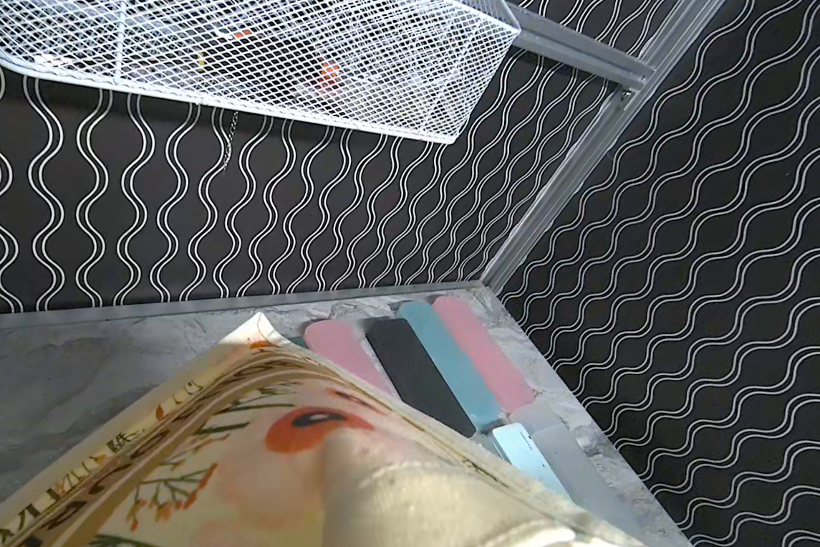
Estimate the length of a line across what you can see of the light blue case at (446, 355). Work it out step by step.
Physical span: about 22.1 cm
Edge pixels: (410, 302), (494, 424)
Span in the image = sqrt((494 - 410)^2 + (424 - 302)^2) = 148 px
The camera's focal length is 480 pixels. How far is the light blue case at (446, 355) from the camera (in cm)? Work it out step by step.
Depth = focal length * physical span / span in the image = 480 * 22.1 / 148 = 71.7 cm
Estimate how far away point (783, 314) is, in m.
0.621
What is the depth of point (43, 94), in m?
0.408
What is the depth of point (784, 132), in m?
0.606
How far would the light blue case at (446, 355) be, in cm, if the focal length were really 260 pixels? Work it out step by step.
Depth = focal length * physical span / span in the image = 260 * 22.1 / 148 = 38.8 cm
